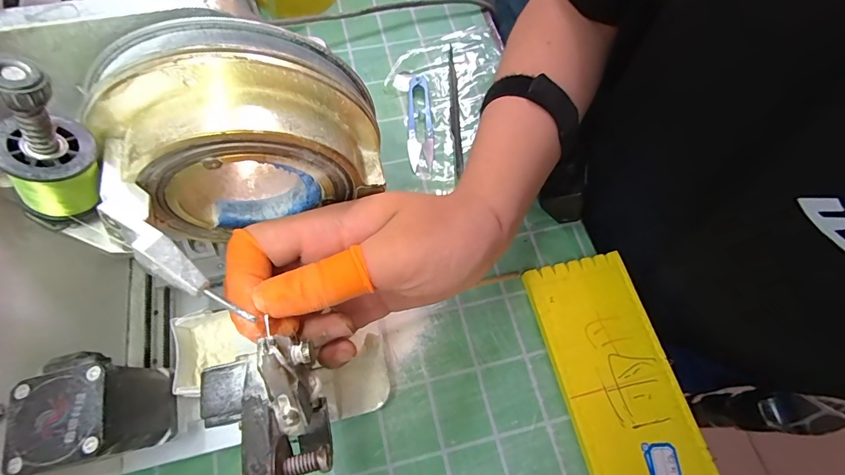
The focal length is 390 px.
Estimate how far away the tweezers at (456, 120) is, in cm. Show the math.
Edge pixels: (450, 46), (459, 178)
Physical size across the line of sight ≈ 12.9 cm
Size in pixels = √((459 - 450)² + (178 - 46)²) = 132 px
Depth = focal length × physical size / size in pixels = 390 × 12.9 / 132 = 38.1 cm
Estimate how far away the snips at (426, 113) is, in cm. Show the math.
Edge pixels: (415, 75), (418, 172)
Physical size across the line of sight ≈ 9.3 cm
Size in pixels = √((418 - 415)² + (172 - 75)²) = 97 px
Depth = focal length × physical size / size in pixels = 390 × 9.3 / 97 = 37.4 cm
